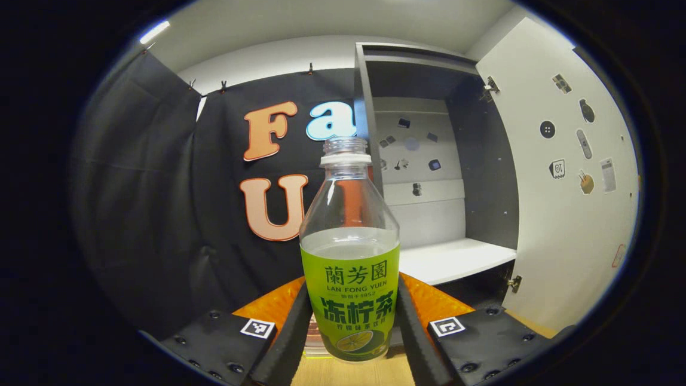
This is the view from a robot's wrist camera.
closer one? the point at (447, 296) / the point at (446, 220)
point at (447, 296)
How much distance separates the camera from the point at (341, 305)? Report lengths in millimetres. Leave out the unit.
93
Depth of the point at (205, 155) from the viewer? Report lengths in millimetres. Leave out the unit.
750
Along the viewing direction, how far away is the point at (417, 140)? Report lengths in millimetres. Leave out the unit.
605
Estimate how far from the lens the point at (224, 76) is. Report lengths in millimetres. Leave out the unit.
1110
